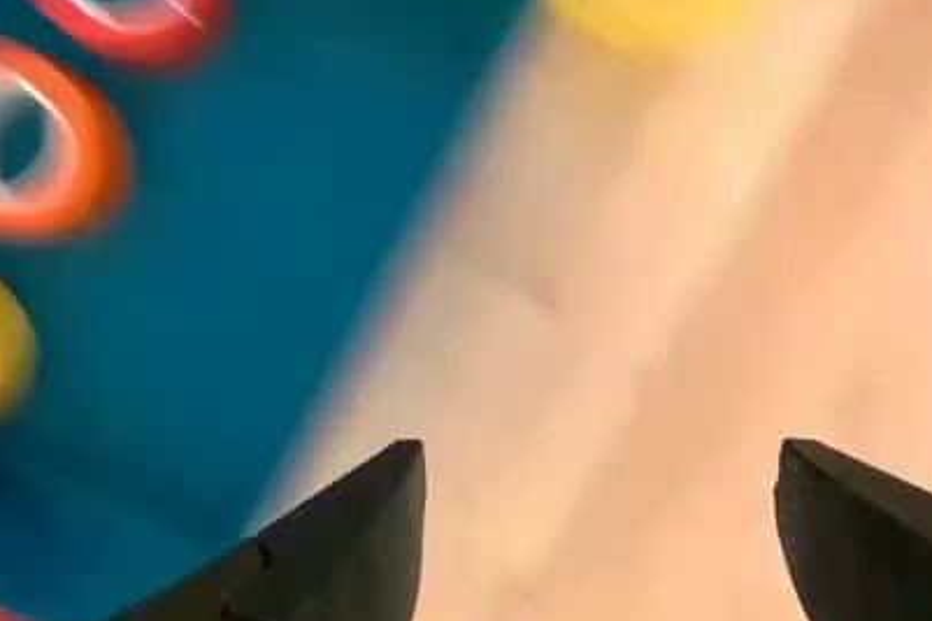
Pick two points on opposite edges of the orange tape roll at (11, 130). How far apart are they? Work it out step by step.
Physical size ≈ 6.4 cm
Endpoints: (11, 43), (11, 238)
Size in pixels = 238 − 43 = 195 px
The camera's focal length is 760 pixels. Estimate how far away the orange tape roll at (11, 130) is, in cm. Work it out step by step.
Depth = focal length × physical size / size in pixels = 760 × 6.4 / 195 = 24.9 cm
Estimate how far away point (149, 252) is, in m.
0.280
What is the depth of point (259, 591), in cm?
6.4
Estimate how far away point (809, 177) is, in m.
0.298
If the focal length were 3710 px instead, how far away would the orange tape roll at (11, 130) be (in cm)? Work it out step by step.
Depth = focal length × physical size / size in pixels = 3710 × 6.4 / 195 = 121.8 cm
